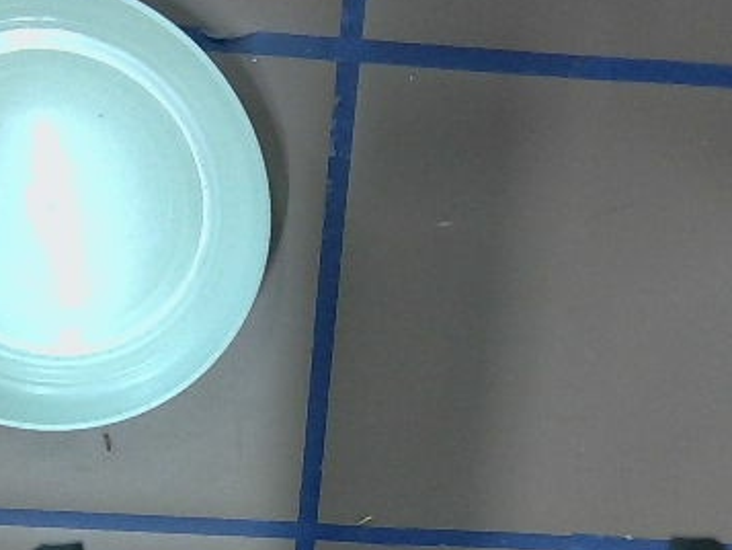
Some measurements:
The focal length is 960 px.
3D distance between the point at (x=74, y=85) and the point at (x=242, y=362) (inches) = 5.8
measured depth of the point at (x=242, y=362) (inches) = 17.9
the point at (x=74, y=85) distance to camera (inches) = 16.0
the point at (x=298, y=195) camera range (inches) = 17.1
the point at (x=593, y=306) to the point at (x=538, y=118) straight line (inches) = 3.7
